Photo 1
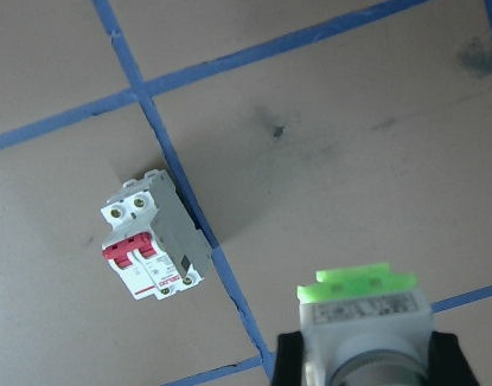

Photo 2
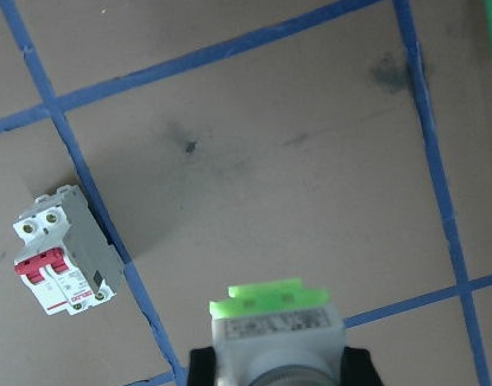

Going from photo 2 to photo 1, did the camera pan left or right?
left
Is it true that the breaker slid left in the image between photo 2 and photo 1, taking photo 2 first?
no
